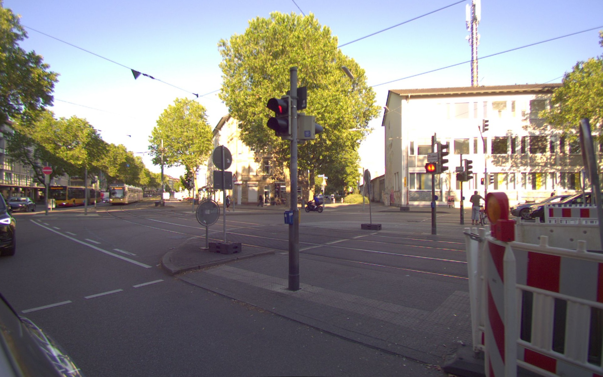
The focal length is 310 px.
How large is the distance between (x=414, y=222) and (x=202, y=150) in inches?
1660

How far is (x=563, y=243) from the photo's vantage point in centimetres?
391

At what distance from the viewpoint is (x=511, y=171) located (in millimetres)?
32914

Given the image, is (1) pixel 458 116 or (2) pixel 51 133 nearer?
(1) pixel 458 116

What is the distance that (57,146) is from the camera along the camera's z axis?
63.0m

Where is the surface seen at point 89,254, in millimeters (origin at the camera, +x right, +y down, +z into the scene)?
(-5237, 1642, 7903)

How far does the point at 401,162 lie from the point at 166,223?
2565 centimetres

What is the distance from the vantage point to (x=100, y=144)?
64.8 m

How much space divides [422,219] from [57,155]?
2461 inches

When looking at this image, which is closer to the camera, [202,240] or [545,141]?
[202,240]

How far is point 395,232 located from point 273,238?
501 centimetres

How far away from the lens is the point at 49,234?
39.9 feet

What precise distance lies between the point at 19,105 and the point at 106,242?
30.1 metres

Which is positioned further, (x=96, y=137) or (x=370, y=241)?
(x=96, y=137)

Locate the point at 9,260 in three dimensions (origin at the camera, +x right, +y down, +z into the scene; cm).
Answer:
(-645, 161, 703)

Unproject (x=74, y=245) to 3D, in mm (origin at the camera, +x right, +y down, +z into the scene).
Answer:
(-6653, 1686, 9376)

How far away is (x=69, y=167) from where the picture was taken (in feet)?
187

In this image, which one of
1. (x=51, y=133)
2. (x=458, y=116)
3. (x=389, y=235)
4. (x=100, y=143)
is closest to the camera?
(x=389, y=235)

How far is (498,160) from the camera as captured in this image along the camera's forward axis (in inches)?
1306

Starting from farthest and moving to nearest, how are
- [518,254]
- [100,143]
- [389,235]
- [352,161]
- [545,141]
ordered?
[352,161] → [100,143] → [545,141] → [389,235] → [518,254]

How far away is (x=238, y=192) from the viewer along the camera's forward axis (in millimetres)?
49635

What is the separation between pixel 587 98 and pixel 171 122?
190 feet

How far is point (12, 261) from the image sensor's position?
701cm
